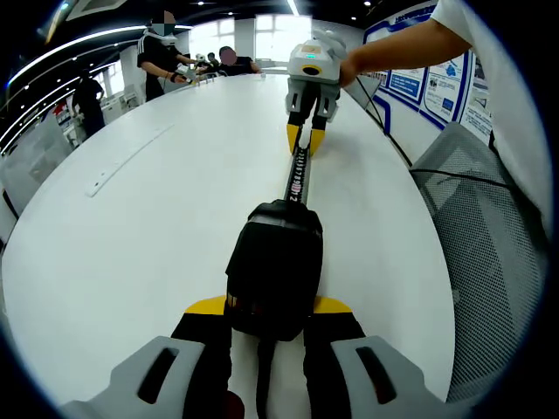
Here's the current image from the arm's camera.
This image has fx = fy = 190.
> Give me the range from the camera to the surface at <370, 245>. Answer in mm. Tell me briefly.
The depth is 183 mm.
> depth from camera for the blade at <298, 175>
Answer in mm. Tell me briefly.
Estimated at 244 mm.
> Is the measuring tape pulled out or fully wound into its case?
Pulled out
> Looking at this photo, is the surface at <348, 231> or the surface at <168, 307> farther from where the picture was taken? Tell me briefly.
I think the surface at <348, 231>.
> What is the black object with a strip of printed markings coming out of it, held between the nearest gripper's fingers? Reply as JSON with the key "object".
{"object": "tape measure"}
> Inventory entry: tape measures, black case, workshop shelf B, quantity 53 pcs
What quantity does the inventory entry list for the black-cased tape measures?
The entry lists 53 pcs.
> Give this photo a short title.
Two grippers at a white table
